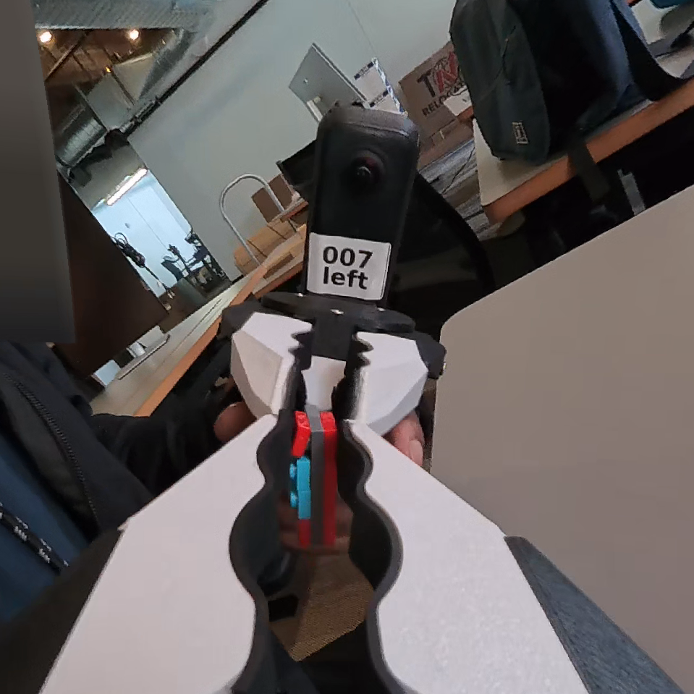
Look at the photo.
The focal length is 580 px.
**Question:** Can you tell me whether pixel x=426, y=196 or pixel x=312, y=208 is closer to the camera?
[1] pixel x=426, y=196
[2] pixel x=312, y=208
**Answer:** 2

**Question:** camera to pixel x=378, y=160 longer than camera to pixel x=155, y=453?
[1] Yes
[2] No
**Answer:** 2

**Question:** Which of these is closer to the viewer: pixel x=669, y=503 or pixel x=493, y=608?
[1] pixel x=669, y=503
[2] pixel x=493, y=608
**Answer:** 2

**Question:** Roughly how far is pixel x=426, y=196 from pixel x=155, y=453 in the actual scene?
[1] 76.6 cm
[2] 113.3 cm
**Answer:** 2

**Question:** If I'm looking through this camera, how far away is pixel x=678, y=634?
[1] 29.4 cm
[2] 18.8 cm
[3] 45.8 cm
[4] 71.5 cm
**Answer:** 2

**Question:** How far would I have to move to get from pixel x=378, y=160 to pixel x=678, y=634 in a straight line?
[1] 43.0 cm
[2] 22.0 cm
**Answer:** 2

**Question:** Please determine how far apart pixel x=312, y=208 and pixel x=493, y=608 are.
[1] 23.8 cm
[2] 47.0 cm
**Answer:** 1

